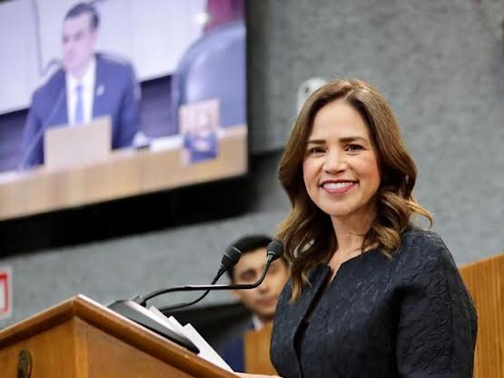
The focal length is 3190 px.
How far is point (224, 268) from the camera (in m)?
5.312
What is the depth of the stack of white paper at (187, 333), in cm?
511.6
